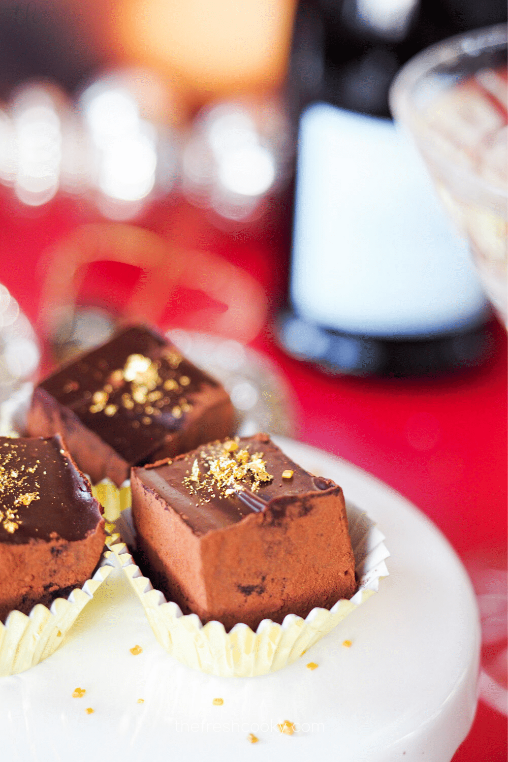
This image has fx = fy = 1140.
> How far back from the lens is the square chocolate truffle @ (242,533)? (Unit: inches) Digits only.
7
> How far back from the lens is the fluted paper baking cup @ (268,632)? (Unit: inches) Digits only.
7
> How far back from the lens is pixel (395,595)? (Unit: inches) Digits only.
8
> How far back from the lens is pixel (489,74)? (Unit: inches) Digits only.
10
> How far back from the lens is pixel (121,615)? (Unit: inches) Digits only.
8
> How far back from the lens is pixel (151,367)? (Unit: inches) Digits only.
9
